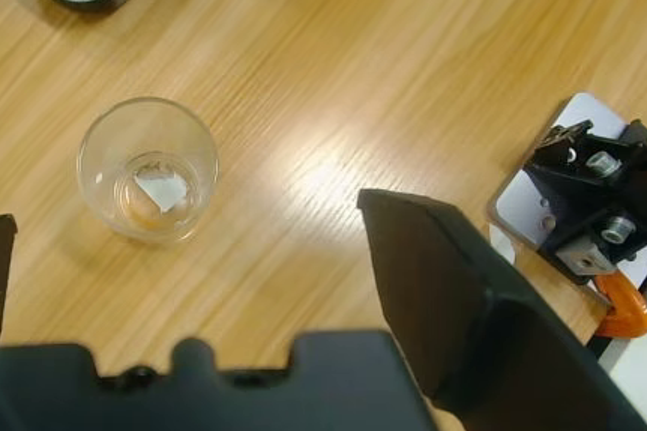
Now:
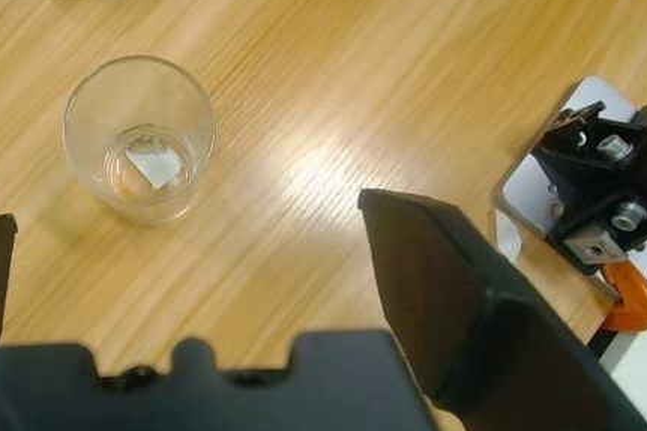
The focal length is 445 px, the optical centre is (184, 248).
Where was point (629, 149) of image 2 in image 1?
[617, 165]
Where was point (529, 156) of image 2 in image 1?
[521, 172]
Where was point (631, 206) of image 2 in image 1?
[619, 220]
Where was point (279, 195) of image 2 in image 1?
[281, 215]
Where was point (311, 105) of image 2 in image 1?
[309, 128]
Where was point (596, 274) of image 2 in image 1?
[588, 283]
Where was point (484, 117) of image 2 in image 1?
[476, 135]
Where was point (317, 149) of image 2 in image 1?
[316, 169]
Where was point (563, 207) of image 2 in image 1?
[555, 221]
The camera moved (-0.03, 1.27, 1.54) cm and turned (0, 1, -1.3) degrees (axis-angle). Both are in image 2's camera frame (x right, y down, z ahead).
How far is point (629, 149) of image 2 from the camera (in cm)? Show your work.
Same point in image 1: (617, 165)
Lens distortion: too large to triangulate
Estimated depth ≈ 25.0 cm
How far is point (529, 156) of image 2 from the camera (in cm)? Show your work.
Same point in image 1: (521, 172)
Lens distortion: small
With the camera's turn undone = (521, 172) rotated by (0, -1, 1.3) degrees = (511, 180)
Shift in y = 180 − 156 = 24 px
Pixels from centre = 180 − 248 = -68 px
Depth = (focal length × move down − pixels from centre × move ahead) ÷ shift = (445 × 1.27 − (-68) × 1.54) ÷ 24 = (565.15 − (-104.72)) ÷ 24 = 669.87 ÷ 24 = 27.9 cm
